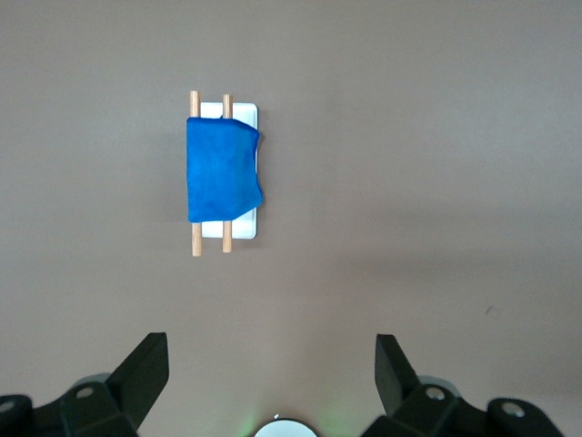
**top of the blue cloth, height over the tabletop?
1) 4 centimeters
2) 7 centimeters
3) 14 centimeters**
3) 14 centimeters

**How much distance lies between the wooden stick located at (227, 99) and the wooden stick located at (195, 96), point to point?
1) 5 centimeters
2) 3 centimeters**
1) 5 centimeters

